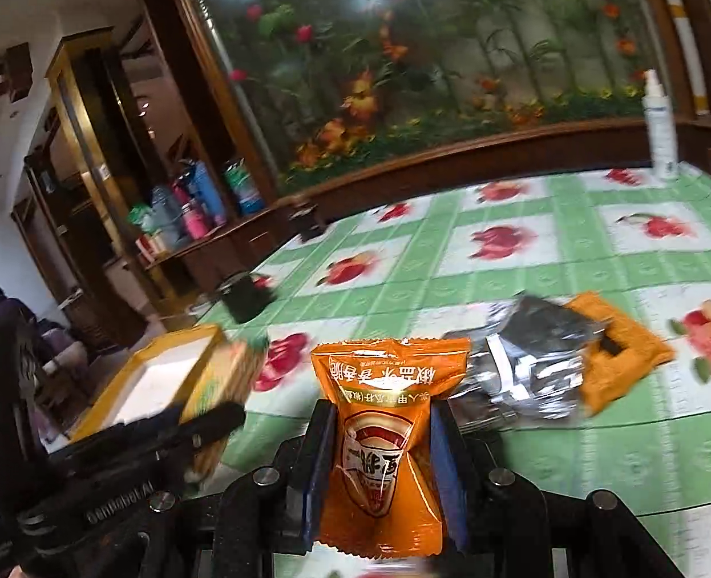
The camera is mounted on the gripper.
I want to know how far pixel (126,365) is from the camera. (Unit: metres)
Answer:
0.419
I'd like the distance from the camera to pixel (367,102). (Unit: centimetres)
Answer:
121.7
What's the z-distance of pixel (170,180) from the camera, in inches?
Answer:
74.3
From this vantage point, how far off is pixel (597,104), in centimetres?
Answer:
90.7
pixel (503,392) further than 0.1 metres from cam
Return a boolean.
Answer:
True
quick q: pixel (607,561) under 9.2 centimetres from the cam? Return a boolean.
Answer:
True
